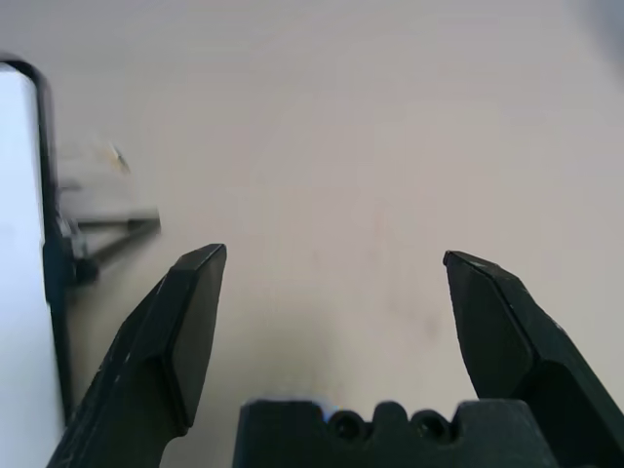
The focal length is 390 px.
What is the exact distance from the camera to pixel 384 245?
0.786 ft

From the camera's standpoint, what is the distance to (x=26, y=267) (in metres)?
0.183

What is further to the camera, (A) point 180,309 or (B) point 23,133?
(B) point 23,133

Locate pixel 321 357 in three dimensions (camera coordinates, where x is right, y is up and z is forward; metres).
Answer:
(0.008, -0.067, 0.208)

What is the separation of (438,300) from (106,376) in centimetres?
19.3

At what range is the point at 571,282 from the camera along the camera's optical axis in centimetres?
22.6

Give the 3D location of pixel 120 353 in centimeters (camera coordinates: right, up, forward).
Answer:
(-3.8, -2.4, 7.8)

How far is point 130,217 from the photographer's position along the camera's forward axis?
0.707 ft

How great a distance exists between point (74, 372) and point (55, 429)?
29 millimetres

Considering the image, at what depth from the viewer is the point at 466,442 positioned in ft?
0.207

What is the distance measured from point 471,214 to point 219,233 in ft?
0.543

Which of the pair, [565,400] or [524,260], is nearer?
[565,400]

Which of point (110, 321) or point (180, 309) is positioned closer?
point (180, 309)

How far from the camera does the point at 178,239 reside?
0.218 metres

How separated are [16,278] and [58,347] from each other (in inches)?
1.54

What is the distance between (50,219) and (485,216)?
25.4cm

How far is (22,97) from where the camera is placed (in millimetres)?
182

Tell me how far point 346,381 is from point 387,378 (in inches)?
0.84

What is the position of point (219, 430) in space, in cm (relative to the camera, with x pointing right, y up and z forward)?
(-4.3, -9.9, 19.1)

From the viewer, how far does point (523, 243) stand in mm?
245

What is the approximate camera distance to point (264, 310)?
0.216 m
